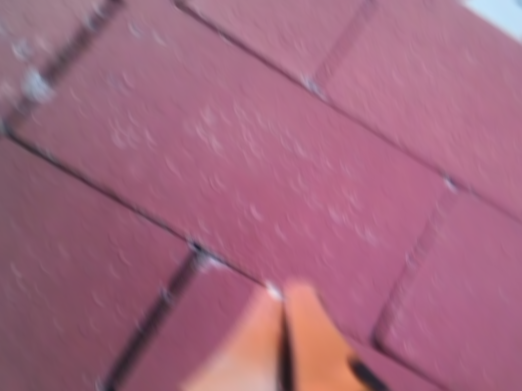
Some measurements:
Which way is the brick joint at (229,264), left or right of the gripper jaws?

left

